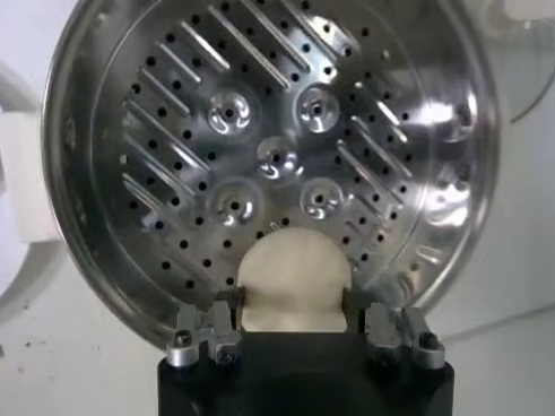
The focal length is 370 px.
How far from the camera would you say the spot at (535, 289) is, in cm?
58.1 cm
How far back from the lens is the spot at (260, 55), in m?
0.284 m
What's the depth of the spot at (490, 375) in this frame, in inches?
18.1 in
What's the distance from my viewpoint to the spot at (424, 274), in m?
0.294 m
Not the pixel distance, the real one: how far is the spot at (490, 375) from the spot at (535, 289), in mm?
202 mm
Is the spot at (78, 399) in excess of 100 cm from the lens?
Nope
